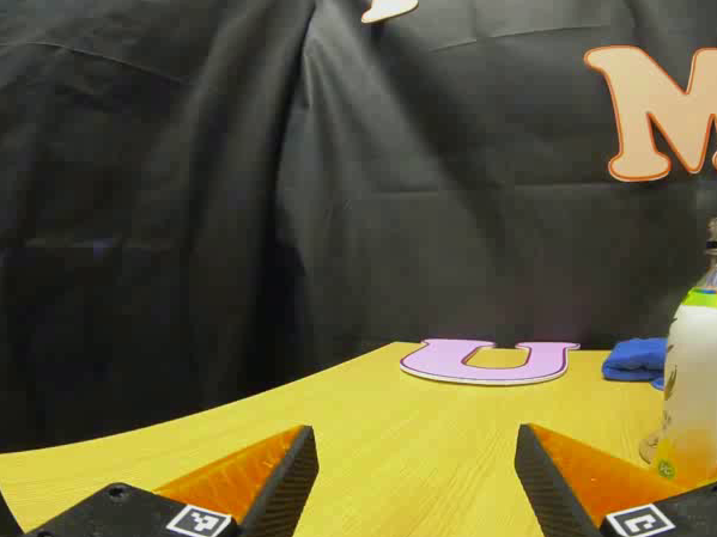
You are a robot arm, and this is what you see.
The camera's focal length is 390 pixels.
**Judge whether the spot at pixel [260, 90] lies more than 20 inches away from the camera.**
Yep.

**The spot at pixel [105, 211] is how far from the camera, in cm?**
Its depth is about 60.8 centimeters.

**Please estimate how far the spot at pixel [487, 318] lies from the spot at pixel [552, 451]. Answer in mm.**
Approximately 733 millimeters.

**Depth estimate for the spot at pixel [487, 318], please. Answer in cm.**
Around 80.6 centimeters.

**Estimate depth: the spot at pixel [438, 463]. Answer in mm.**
About 304 millimeters.

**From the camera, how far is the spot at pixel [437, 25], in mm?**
Around 818 millimeters.

